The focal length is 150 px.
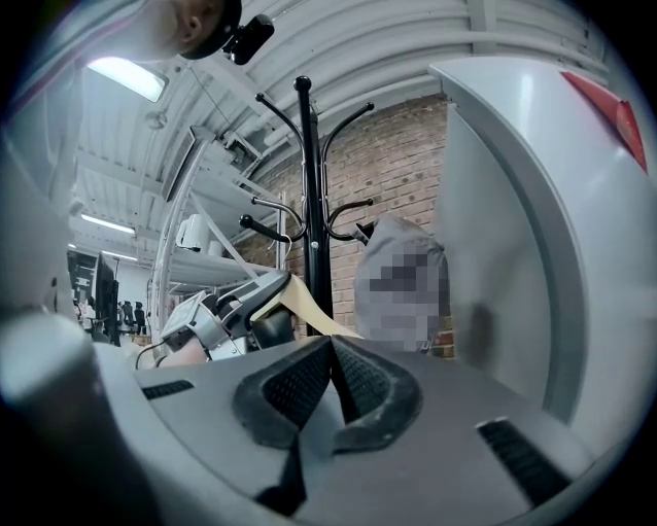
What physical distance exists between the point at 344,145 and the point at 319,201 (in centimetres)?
100.0

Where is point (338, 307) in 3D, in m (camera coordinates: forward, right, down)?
(0.789, 0.051, 0.230)

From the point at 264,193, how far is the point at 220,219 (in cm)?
45.5

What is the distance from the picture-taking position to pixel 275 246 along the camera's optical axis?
3.643ft

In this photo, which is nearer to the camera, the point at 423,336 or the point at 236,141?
the point at 423,336

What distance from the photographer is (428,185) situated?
641 mm

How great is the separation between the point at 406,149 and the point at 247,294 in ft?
3.403

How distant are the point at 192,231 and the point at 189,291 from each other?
4.339 feet

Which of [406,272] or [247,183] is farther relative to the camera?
[247,183]

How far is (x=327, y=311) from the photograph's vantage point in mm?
282

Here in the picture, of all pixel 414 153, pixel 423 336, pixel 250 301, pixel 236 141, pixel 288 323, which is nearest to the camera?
pixel 423 336

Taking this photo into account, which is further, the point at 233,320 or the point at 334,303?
the point at 334,303

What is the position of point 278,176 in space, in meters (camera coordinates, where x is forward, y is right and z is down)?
(1.290, -0.460, -0.795)

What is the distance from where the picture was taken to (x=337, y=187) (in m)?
0.920

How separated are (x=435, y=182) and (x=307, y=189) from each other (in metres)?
0.699

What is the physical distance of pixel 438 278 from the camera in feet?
0.505

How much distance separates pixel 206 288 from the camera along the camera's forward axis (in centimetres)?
142.2

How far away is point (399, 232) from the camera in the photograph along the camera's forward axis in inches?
6.91

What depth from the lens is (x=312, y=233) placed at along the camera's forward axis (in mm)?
283

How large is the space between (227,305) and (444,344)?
0.779 meters

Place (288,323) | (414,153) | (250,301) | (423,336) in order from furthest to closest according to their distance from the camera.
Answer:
(414,153) → (288,323) → (250,301) → (423,336)

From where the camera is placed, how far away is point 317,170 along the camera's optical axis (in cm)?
31.3

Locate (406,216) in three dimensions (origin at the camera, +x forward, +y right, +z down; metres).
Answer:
(0.682, 0.371, -0.221)
